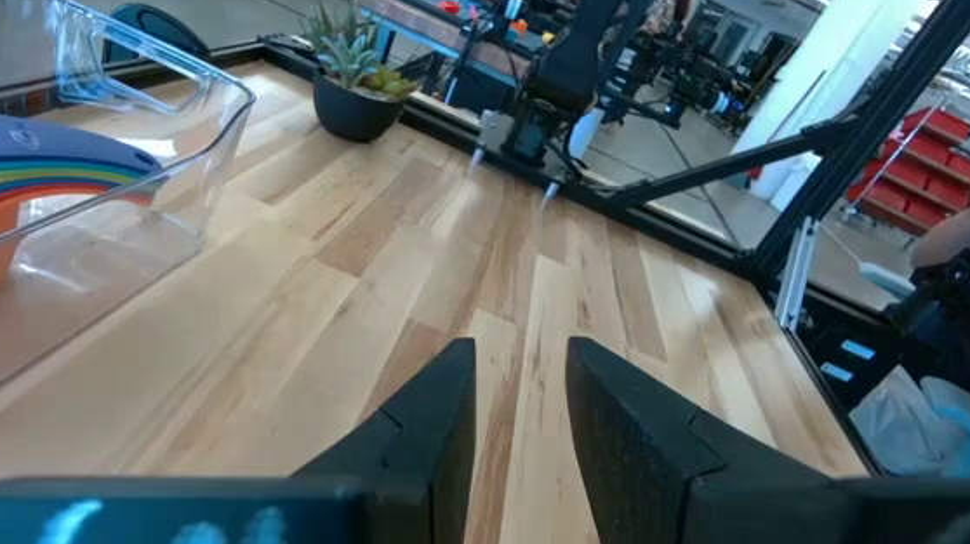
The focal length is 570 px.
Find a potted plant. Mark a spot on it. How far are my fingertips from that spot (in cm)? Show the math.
Where the fingertips would meet: pixel (528, 365), depth ~ 11.0 cm
Potted plant: pixel (362, 91), depth ~ 60.1 cm
Ahead = object depth - fingertip depth = 60.1 - 11.0 = 49.1 cm
Right of the fingertips ~ -13.2 cm
Down from the fingertips ~ -20.7 cm
Distance = sqrt(ahead**2 + right**2 + down**2) = sqrt(49.1**2 + (-13.2)**2 + (-20.7)**2) = 54.9 cm
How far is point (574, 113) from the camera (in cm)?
71.4
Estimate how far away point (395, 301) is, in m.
0.41
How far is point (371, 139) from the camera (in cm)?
63.4
